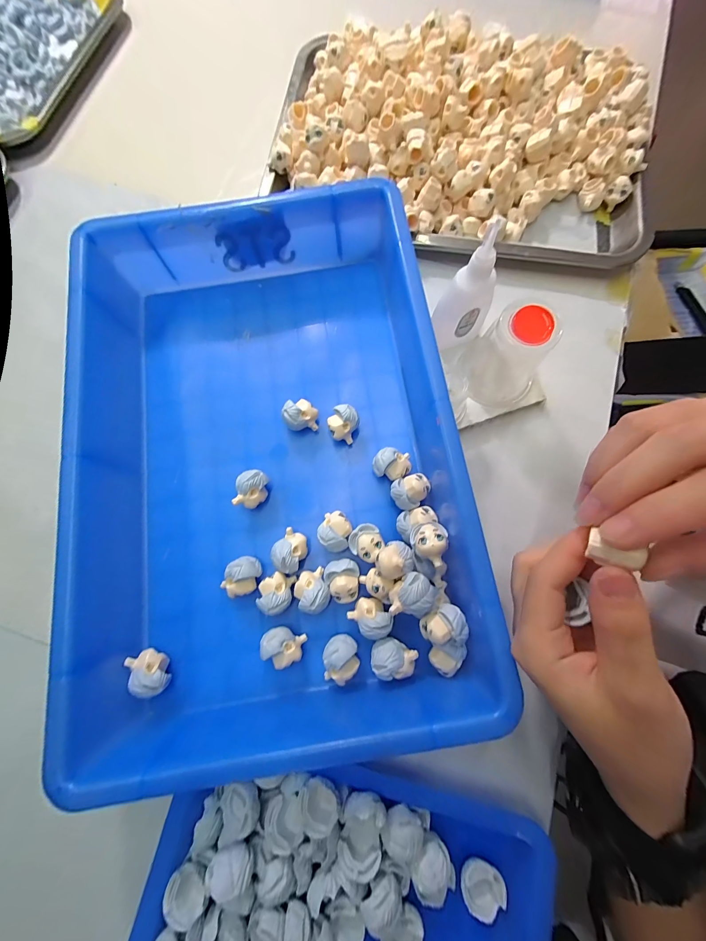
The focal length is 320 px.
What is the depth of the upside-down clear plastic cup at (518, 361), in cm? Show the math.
Edge pixels: (540, 304), (480, 405)
True span: about 8.5 cm
Span in the image = sqrt((540 - 480)^2 + (405 - 304)^2) = 117 px
Depth = focal length * true span / span in the image = 320 * 8.5 / 117 = 23.2 cm
